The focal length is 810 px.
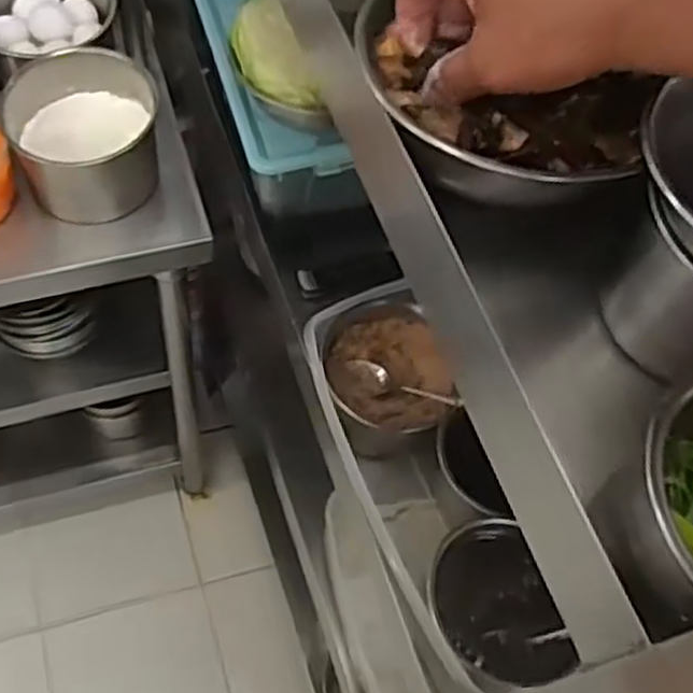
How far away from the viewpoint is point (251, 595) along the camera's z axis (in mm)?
1476

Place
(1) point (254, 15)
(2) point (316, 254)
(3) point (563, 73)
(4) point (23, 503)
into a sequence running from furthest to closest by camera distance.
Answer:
1. (4) point (23, 503)
2. (2) point (316, 254)
3. (1) point (254, 15)
4. (3) point (563, 73)

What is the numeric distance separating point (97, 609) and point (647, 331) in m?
1.295

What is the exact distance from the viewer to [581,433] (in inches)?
19.48

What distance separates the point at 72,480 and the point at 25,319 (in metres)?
0.521

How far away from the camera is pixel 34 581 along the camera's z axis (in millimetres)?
1423

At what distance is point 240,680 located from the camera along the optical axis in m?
1.418

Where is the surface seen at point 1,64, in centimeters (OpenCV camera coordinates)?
(-38.5, -31.3, 86.7)

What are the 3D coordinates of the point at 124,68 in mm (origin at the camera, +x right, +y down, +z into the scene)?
(-233, -287, 823)

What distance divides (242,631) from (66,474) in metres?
0.432

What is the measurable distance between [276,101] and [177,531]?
1.060 meters

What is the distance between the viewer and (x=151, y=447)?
1445 millimetres

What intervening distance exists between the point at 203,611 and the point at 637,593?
4.150 ft

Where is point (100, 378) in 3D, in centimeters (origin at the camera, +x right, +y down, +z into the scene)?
(-37.2, 4.8, 118.1)

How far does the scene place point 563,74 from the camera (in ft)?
1.220

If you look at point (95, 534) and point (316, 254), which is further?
point (95, 534)

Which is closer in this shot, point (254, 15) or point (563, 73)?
point (563, 73)

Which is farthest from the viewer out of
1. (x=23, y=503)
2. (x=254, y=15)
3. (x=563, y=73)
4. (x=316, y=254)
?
(x=23, y=503)

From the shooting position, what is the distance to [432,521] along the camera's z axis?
71.3 cm

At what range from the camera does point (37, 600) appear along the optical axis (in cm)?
141.1

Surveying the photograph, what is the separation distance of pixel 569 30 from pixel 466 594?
41.2cm

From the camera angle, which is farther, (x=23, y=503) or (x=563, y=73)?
(x=23, y=503)

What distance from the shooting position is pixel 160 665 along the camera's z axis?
142.7 centimetres
